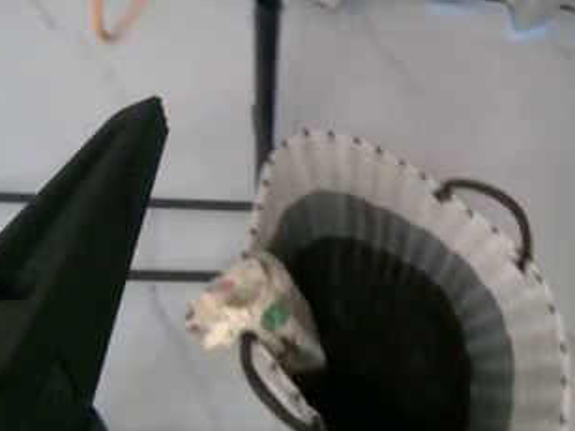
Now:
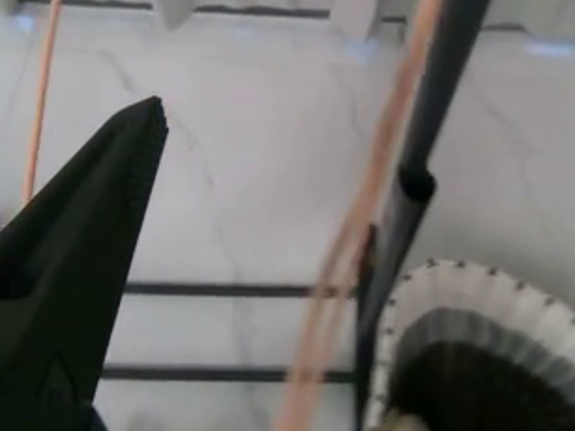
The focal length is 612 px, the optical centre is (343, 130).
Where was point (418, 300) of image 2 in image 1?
[294, 177]
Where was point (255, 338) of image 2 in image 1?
[162, 247]
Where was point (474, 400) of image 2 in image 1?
[359, 296]
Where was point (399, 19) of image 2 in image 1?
out of view
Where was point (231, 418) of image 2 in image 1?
[135, 316]
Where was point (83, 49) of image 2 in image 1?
out of view
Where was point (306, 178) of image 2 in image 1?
[216, 111]
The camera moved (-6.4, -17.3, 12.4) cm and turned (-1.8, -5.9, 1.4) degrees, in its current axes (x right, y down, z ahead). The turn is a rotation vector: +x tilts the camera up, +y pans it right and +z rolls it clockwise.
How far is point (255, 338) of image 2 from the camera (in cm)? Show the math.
Same point in image 1: (162, 247)
Lens distortion: small
Corrected for the turn = (162, 247) rotated by (1.8, 5.9, -1.4) degrees = (232, 228)
Disparity in y = 228 - 338 = -110 px
Pixels from centre = 228 - 130 = 98 px
Depth = (focal length * move down - pixels from centre * move ahead) / disparity = (612 * (-17.3) - 98 * 12.4) / (-110) = (-10587.6 - 1215.2) / (-110) = -11802.8 / (-110) = 107.3 cm
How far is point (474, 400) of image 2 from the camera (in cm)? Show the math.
Same point in image 1: (359, 296)
Lens distortion: small
Corrected for the turn = (359, 296) rotated by (1.8, 5.9, -1.4) degrees = (426, 276)
Disparity in y = 276 - 400 = -124 px
Pixels from centre = 276 - 130 = 146 px
Depth = (focal length * move down - pixels from centre * move ahead) / disparity = (612 * (-17.3) - 146 * 12.4) / (-124) = (-10587.6 - 1810.4) / (-124) = -12398 / (-124) = 100.0 cm
